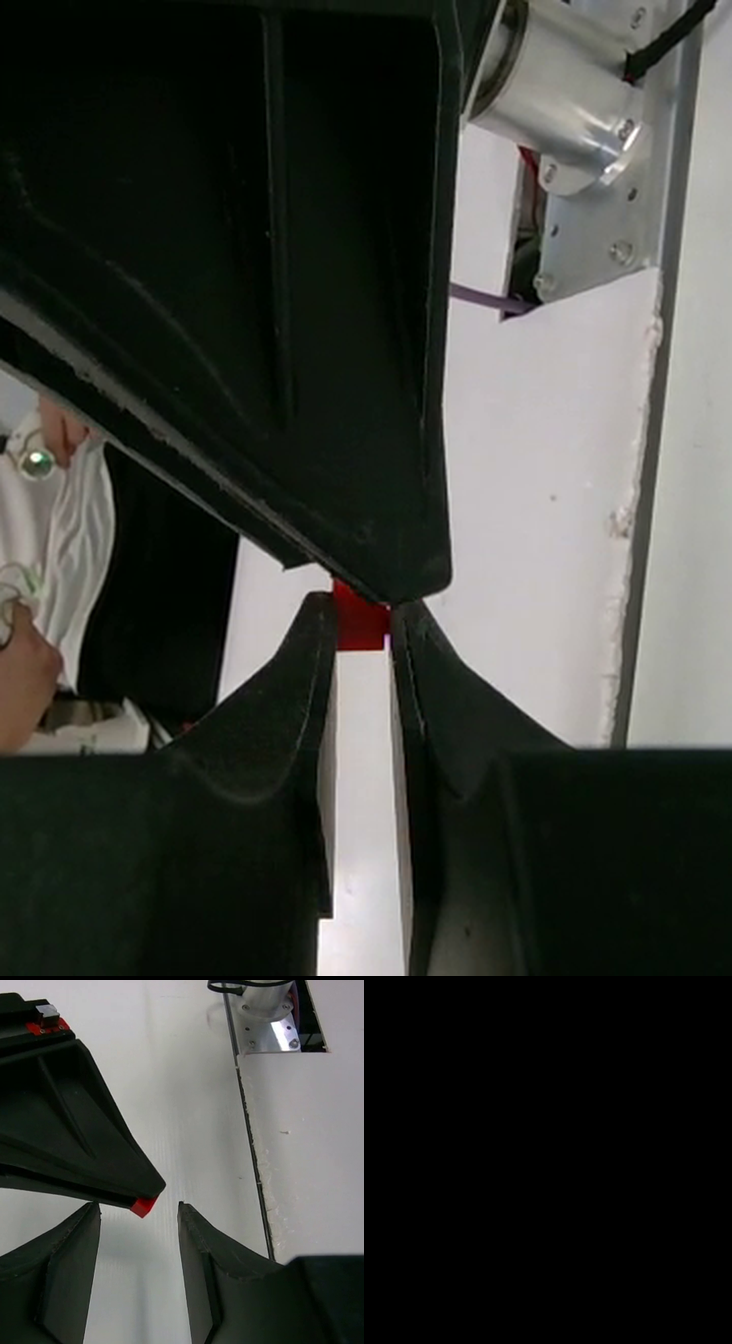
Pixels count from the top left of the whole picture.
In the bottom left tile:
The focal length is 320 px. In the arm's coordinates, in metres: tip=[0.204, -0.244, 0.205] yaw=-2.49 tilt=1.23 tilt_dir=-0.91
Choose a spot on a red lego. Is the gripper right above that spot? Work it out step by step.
Red lego: at (144, 1205)
Spot straight below the gripper: (137, 1211)
Gap right in the picture ≈ 0.003 m
Gap up in the picture ≈ 0.003 m
Picture right, in the arm's axes = (cos(yaw), sin(yaw)) = (cos(-2.49), sin(-2.49)) = (-0.795, -0.606)
Picture up, in the arm's axes = (-sin(yaw), cos(yaw)) = (0.606, -0.795)
Move = gap right · picture right + gap up · picture up = 0.003 · (-0.795, -0.606) + 0.003 · (0.606, -0.795) = (-0.001, -0.004) m
Target = tip + move = (0.204, -0.244) + (-0.001, -0.004) = (0.203, -0.248) m
Distance to move = √((-0.001)² + (-0.004)²) = 0.004 m
Lined up (within 0.02 m)? 0.004 < 0.02, so yes
